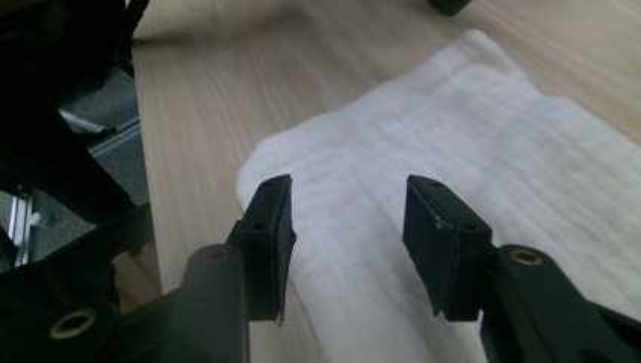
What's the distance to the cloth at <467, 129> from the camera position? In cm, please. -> 15.5
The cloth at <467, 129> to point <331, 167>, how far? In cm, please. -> 6.7
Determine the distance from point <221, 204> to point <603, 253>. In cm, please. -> 16.0
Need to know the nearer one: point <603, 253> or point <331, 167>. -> point <603, 253>
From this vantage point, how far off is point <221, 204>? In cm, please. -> 16.6
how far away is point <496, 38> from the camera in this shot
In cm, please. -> 17.8
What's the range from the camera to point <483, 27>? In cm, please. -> 18.5
